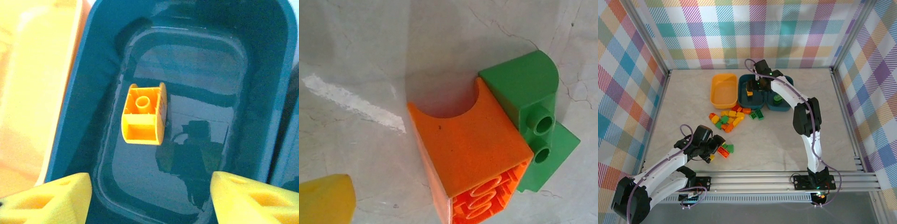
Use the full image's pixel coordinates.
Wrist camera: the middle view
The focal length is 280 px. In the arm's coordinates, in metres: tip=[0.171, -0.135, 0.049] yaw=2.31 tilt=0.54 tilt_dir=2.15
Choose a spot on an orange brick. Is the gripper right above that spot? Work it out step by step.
Orange brick: at (472, 160)
Going straight down, the gripper lands at: (474, 183)
Gap right in the image ≈ 0.000 m
Gap up in the image ≈ 0.009 m
Image right, in the arm's axes = (cos(yaw), sin(yaw)) = (cos(2.31), sin(2.31)) = (-0.674, 0.739)
Image up, in the arm's axes = (-sin(yaw), cos(yaw)) = (-0.739, -0.674)
Move = gap right * image right + gap up * image up = 0.000 * (-0.674, 0.739) + 0.009 * (-0.739, -0.674) = (-0.007, -0.006) m
New position = tip + move = (0.171, -0.135) + (-0.007, -0.006) = (0.164, -0.141) m
Length of the move = sqrt((-0.007)^2 + (-0.006)^2) = 0.009 m
Lined up (within 0.02 m)? 0.009 < 0.02, so yes
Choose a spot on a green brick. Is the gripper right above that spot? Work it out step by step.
Green brick: at (534, 102)
Going straight down, the gripper lands at: (474, 183)
Gap right in the image ≈ 0.026 m
Gap up in the image ≈ 0.022 m
Image right, in the arm's axes = (cos(yaw), sin(yaw)) = (cos(2.31), sin(2.31)) = (-0.674, 0.739)
Image up, in the arm's axes = (-sin(yaw), cos(yaw)) = (-0.739, -0.674)
Move = gap right * image right + gap up * image up = 0.026 * (-0.674, 0.739) + 0.022 * (-0.739, -0.674) = (-0.034, 0.004) m
New position = tip + move = (0.171, -0.135) + (-0.034, 0.004) = (0.137, -0.131) m
Length of the move = sqrt((-0.034)^2 + 0.004^2) = 0.034 m
Lined up (within 0.02 m)? 0.034 >= 0.02, so no
